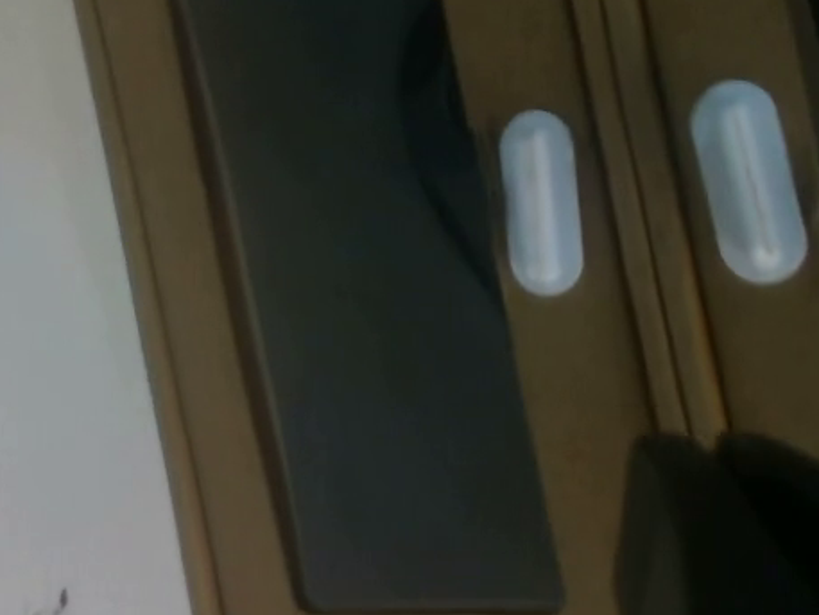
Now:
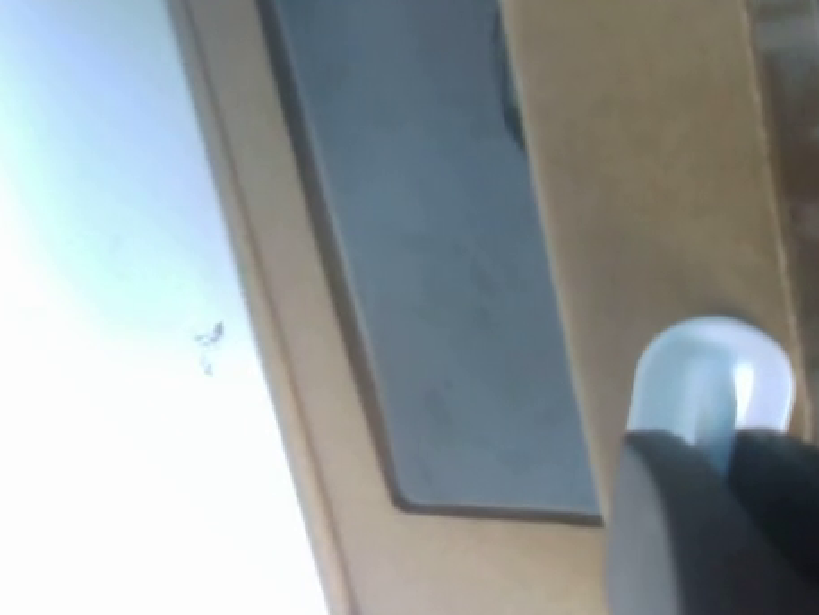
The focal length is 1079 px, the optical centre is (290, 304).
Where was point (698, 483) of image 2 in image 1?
on the gripper
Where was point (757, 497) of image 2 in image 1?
on the gripper
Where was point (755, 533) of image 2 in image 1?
on the gripper
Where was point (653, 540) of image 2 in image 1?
on the gripper
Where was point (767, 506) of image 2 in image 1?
on the gripper
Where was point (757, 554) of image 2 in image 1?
on the gripper
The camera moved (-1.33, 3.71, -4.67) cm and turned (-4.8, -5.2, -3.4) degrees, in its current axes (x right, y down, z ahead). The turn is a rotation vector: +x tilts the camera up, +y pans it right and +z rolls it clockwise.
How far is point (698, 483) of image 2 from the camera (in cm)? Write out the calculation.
Same point in image 1: it moves with the camera, so can't triangulate
Estimated depth ≈ 9.9 cm
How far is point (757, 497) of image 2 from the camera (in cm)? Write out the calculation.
Same point in image 1: it moves with the camera, so can't triangulate
Estimated depth ≈ 9.8 cm
